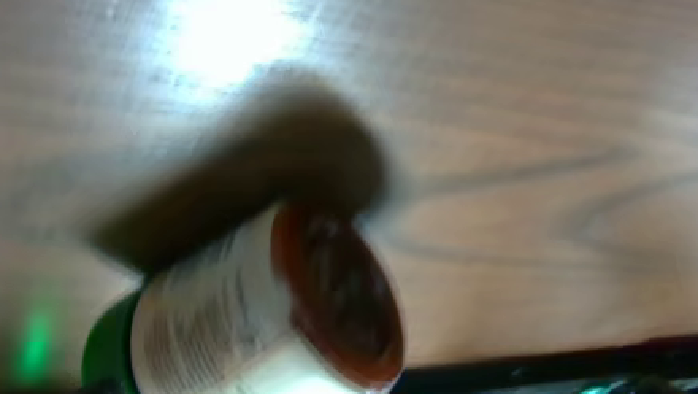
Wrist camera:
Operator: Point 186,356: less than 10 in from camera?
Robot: Yes
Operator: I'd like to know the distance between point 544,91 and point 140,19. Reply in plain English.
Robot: Just about 4.3 in.
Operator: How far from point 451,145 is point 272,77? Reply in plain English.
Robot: 2.4 in or so.
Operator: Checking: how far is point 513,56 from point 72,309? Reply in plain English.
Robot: 7.3 in or so.
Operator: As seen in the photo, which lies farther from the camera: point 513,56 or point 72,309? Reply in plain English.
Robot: That's point 72,309.
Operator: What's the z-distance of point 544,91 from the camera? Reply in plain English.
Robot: Around 6.0 in.
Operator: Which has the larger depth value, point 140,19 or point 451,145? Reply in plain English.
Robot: It would be point 451,145.
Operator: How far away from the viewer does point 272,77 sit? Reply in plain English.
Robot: Point 272,77 sits about 5.2 in away.
